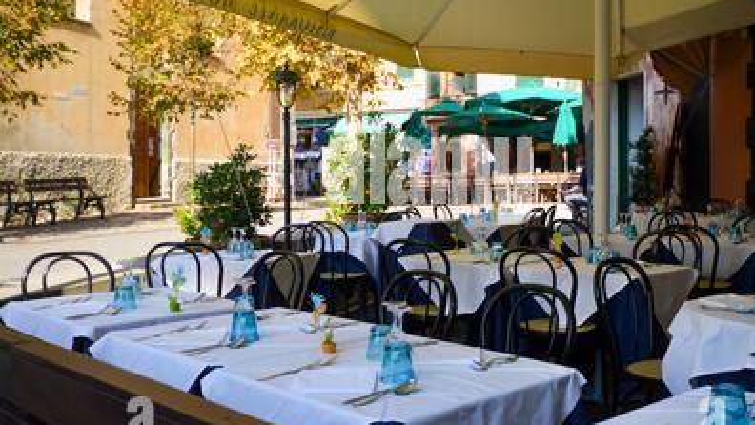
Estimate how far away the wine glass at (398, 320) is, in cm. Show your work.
Edge pixels: (397, 301), (397, 339)
Real size ≈ 14.8 cm
Apparent size = 339 - 301 = 38 px
Focal length ≈ 880 px
Distance = focal length · real size / apparent size = 880 · 14.8 / 38 = 342.7 cm
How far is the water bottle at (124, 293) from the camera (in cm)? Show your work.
Edge pixels: (128, 272), (125, 310)
Real size ≈ 19.3 cm
Apparent size = √((128 - 125)² + (310 - 272)²) = 38 px
Distance = focal length · real size / apparent size = 880 · 19.3 / 38 = 446.9 cm
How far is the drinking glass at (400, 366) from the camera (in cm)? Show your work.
Edge pixels: (397, 339), (397, 387)
Real size ≈ 15.4 cm
Apparent size = 387 - 339 = 48 px
Distance = focal length · real size / apparent size = 880 · 15.4 / 48 = 282.3 cm
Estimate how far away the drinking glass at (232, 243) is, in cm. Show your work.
Edge pixels: (235, 227), (231, 255)
Real size ≈ 22.6 cm
Apparent size = √((235 - 231)² + (255 - 227)²) = 28 px
Distance = focal length · real size / apparent size = 880 · 22.6 / 28 = 710.3 cm
